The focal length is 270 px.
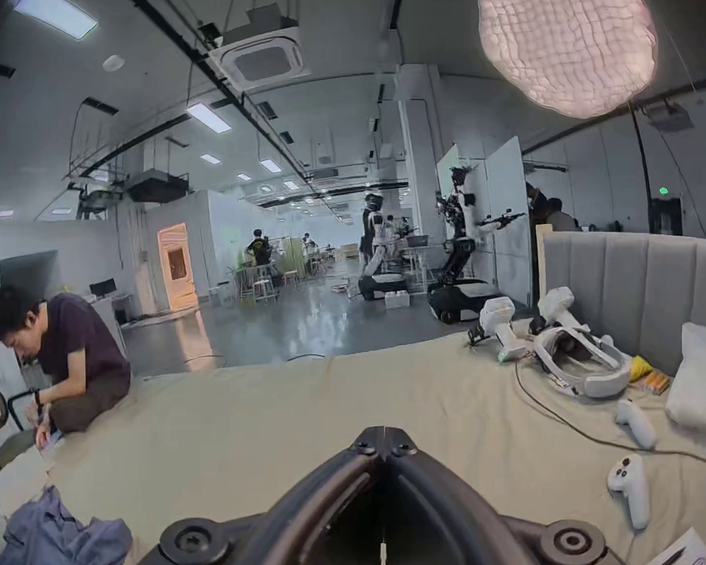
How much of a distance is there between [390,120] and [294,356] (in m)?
6.324

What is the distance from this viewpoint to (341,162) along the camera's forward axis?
741.3cm

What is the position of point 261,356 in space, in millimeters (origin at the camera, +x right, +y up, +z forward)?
(-875, -673, 2445)

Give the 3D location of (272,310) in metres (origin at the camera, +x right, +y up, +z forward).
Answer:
(-1.348, -0.451, 4.461)

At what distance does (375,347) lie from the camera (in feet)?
7.395

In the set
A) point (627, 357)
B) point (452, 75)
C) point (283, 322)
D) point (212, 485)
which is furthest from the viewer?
point (452, 75)

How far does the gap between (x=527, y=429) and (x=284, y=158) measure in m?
7.917

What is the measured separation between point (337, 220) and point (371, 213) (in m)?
3.164

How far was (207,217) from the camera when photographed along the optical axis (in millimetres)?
6261

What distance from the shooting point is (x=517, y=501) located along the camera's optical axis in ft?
0.845

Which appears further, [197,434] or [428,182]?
[428,182]

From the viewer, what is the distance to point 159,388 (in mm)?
833

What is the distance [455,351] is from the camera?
827mm

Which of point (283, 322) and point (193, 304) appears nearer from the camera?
point (283, 322)

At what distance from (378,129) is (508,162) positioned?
16.674 feet

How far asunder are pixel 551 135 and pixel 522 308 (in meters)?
6.588

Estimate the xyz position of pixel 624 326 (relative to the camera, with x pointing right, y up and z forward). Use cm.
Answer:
(76.9, -10.5, 51.2)

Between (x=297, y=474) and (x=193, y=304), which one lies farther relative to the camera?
(x=193, y=304)

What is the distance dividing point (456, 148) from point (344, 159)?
470.3 cm

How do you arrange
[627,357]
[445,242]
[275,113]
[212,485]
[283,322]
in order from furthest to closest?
[275,113]
[283,322]
[445,242]
[627,357]
[212,485]

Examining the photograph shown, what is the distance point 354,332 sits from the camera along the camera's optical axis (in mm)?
2803

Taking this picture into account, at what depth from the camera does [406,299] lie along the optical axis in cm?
342.8

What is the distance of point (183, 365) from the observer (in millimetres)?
2460
